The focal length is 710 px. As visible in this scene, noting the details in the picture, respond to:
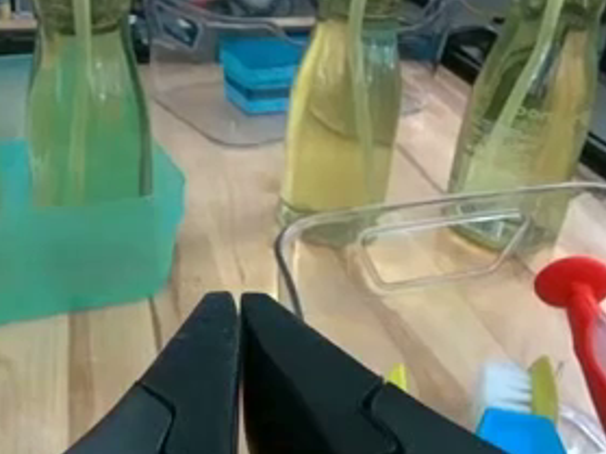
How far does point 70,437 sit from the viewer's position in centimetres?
29.2

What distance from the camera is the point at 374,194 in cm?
45.6

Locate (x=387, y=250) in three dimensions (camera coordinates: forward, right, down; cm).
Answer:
(45.5, 5.1, 1.5)

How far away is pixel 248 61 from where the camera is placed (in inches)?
24.11

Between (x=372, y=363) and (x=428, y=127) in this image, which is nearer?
(x=372, y=363)

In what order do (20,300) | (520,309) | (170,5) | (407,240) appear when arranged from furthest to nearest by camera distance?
(170,5) → (407,240) → (520,309) → (20,300)

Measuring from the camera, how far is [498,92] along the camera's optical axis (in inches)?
17.28

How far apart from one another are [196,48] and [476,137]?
288mm

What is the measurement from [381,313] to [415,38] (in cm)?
48.3

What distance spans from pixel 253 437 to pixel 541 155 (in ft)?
1.261

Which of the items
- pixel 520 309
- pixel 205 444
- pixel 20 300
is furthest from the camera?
pixel 520 309

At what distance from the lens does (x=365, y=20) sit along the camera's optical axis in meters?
0.398

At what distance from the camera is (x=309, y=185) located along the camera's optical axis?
17.48 inches

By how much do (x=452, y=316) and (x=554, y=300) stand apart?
0.307 ft

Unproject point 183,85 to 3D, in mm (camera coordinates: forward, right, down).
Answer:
(668, -115, -135)

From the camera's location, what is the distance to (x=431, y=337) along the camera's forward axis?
0.385 meters

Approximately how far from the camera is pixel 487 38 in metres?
0.811

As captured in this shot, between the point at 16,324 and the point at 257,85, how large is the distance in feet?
1.100

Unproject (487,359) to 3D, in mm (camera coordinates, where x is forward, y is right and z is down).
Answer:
(377, 91, 67)

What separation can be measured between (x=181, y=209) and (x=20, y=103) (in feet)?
0.975

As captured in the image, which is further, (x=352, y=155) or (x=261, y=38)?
(x=261, y=38)

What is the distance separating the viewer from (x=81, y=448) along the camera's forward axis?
0.060 metres

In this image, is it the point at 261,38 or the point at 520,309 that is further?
the point at 261,38
